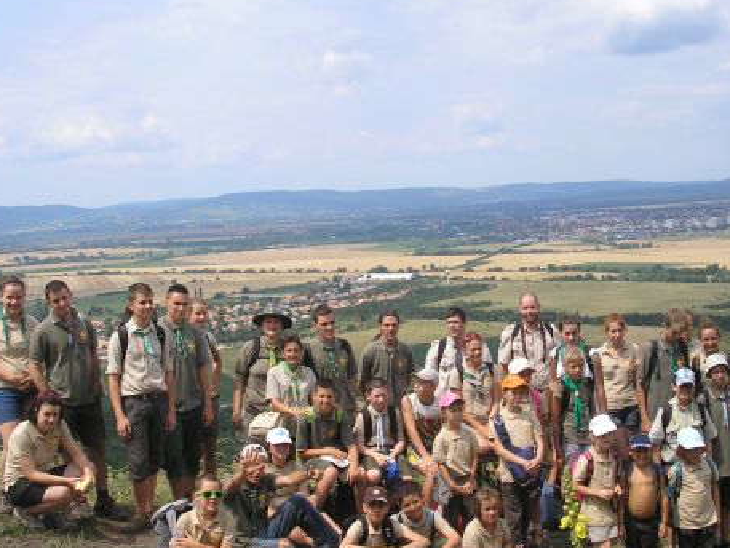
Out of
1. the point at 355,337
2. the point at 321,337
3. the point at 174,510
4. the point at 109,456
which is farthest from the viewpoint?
the point at 355,337

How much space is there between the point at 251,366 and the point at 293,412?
61 centimetres

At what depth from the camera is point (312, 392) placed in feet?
22.0

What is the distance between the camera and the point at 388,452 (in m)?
6.54

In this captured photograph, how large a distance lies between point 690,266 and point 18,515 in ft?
175

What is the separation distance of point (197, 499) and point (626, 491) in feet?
10.1

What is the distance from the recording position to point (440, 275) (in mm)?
54267

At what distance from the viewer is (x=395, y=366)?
22.9 ft

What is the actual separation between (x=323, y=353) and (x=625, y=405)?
2.55 meters

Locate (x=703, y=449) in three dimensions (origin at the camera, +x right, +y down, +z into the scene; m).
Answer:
(2.48, 1.29, 6.09)

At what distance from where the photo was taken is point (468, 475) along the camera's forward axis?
637cm

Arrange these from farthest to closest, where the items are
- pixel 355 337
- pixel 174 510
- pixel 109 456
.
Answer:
1. pixel 355 337
2. pixel 109 456
3. pixel 174 510

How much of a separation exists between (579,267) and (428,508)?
50.9 m

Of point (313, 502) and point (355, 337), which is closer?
point (313, 502)

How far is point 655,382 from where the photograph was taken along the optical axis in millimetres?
6826

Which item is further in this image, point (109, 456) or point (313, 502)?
point (109, 456)

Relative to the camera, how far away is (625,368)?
6.94 meters

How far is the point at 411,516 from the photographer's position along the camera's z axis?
586 centimetres

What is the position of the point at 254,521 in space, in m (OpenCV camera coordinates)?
(-0.80, 1.80, 6.09)

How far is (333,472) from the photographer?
6.28 m

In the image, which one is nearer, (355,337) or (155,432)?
(155,432)

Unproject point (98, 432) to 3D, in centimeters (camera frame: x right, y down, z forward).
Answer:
(-214, 127, 677)

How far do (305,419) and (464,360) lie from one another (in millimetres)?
1419
